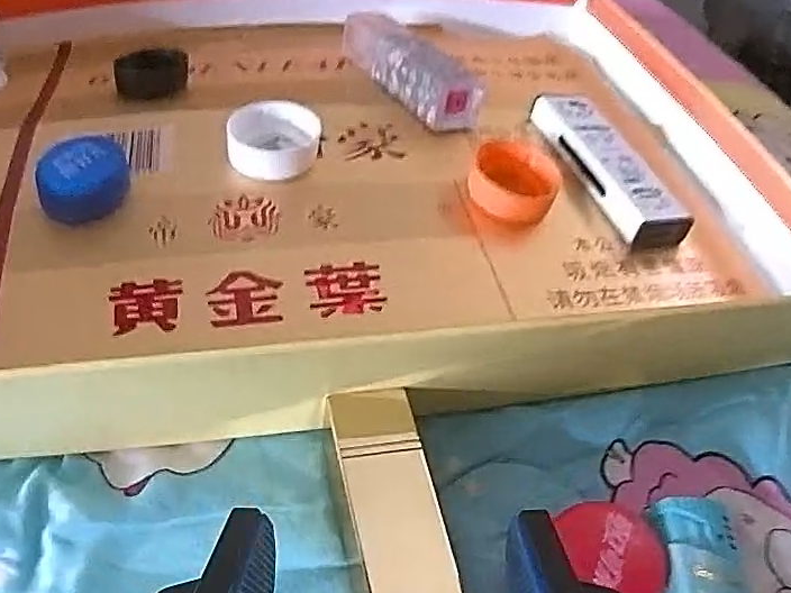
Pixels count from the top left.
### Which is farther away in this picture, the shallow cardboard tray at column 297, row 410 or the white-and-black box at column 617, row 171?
the white-and-black box

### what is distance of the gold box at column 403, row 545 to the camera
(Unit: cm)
13.1 cm

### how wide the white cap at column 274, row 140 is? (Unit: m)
0.030 m

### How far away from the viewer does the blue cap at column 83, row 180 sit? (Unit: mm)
187 mm

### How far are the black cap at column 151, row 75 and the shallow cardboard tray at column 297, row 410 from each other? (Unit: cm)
16.2 cm

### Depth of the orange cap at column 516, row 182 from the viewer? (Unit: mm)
229 mm

